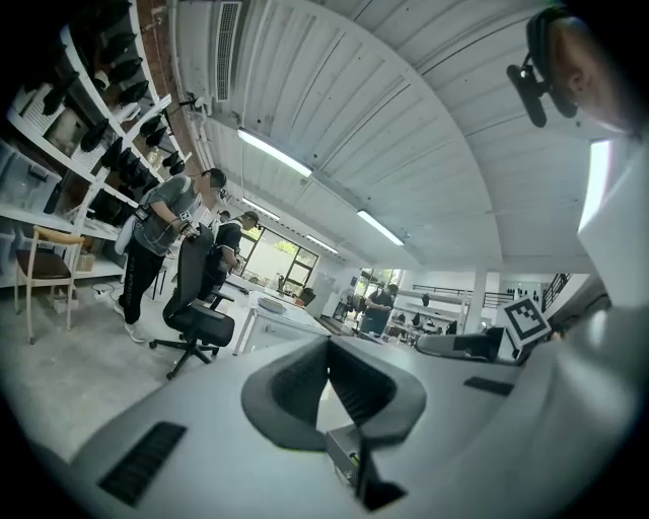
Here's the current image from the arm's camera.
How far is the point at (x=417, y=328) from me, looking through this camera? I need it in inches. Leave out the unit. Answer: 103.1
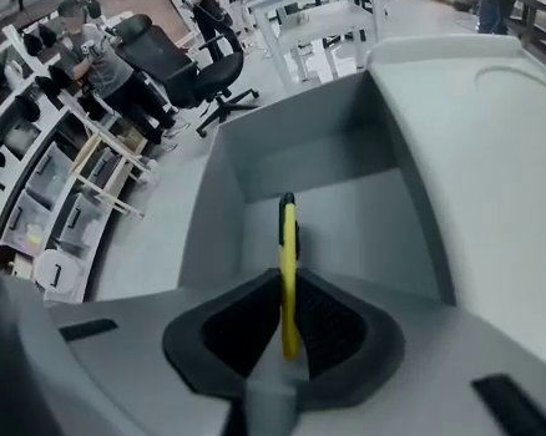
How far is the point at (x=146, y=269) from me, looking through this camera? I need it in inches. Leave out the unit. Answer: 46.9
